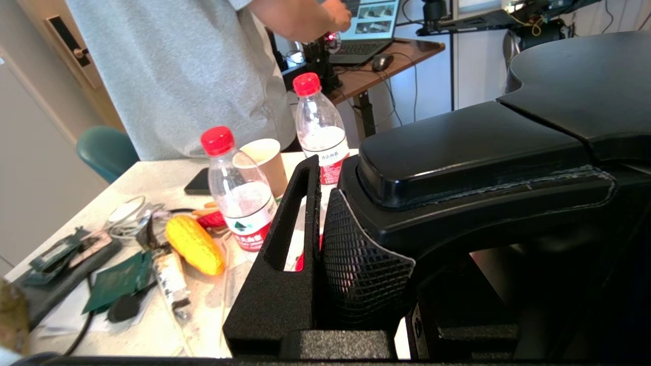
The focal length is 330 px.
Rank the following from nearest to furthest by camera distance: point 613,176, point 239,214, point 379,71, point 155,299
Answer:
point 613,176
point 239,214
point 155,299
point 379,71

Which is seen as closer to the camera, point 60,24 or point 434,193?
point 434,193

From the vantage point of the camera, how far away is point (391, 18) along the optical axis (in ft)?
4.194

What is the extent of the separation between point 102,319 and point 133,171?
1.408 ft

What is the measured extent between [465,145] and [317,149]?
1.246 feet

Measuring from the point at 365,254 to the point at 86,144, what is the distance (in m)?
1.271

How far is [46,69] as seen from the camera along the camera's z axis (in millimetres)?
1644

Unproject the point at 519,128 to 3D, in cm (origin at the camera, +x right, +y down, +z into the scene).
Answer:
(4.2, -1.3, 7.0)

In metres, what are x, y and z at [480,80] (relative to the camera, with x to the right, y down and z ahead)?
(0.764, -0.534, 1.619)

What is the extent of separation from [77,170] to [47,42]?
668mm

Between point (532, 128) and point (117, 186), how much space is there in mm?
853

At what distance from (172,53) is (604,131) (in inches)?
27.78

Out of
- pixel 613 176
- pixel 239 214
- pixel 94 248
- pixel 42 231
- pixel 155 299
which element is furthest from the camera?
pixel 42 231

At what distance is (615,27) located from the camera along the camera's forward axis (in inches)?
48.54

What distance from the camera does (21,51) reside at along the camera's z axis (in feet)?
5.082

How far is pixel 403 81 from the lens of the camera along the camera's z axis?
1.712 metres

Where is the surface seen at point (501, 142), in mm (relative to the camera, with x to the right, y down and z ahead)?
(36, -9, 67)

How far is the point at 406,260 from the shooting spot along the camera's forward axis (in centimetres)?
6.6

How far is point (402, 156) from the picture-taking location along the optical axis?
7.2 centimetres

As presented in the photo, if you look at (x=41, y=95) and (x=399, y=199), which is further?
(x=41, y=95)

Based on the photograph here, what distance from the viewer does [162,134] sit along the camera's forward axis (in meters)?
0.742

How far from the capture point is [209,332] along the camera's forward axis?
0.397 meters

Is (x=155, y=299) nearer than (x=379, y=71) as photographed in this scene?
Yes
